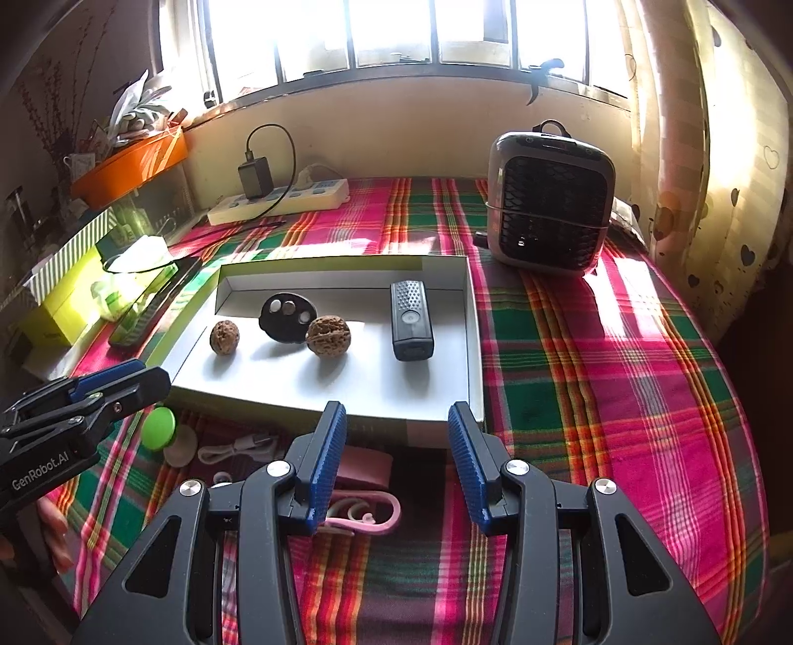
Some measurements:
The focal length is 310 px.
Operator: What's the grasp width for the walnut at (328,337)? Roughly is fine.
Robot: 3 cm.
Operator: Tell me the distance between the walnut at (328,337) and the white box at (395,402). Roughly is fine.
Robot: 6 cm.
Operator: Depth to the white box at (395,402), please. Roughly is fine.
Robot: 19 cm.
